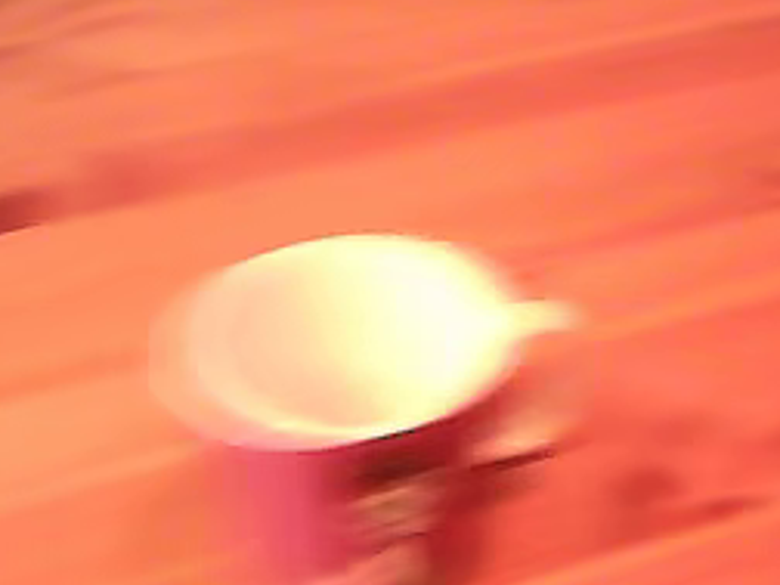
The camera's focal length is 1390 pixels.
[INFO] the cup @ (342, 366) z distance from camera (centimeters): 41.2
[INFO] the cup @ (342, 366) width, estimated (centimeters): 10.2
